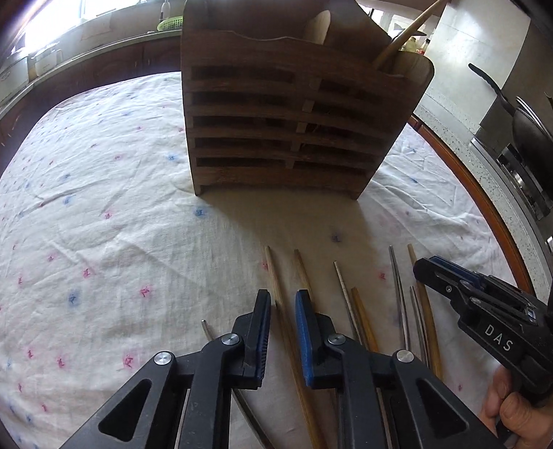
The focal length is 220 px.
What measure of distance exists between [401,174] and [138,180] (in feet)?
0.984

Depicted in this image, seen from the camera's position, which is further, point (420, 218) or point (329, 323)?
point (420, 218)

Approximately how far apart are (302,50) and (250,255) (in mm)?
132

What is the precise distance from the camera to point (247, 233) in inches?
6.29

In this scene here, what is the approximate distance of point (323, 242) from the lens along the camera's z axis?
6.61 inches

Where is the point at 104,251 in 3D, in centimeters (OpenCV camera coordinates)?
(-12.6, 1.7, 12.7)

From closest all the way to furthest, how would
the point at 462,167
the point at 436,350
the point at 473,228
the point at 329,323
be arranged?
the point at 329,323
the point at 436,350
the point at 473,228
the point at 462,167

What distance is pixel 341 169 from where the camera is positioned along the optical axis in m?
0.176

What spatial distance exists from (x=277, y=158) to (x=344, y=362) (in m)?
0.134

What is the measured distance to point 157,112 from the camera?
243 mm

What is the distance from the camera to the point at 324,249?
6.46 inches

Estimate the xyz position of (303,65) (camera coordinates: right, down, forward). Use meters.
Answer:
(0.014, -0.088, 0.100)

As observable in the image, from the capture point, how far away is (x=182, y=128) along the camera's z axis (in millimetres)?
225

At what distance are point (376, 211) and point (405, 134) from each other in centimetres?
27.1

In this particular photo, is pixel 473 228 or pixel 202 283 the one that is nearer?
pixel 202 283

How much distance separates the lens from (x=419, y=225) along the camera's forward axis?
206 millimetres

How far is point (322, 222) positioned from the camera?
179mm

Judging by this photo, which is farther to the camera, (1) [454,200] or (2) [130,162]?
(1) [454,200]

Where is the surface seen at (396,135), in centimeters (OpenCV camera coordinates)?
(9.2, -7.1, 14.5)

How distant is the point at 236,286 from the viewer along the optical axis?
0.444 feet

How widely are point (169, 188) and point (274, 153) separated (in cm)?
9.2

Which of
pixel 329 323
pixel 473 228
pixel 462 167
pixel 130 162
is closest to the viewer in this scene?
pixel 329 323

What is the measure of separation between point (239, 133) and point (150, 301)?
0.120 metres
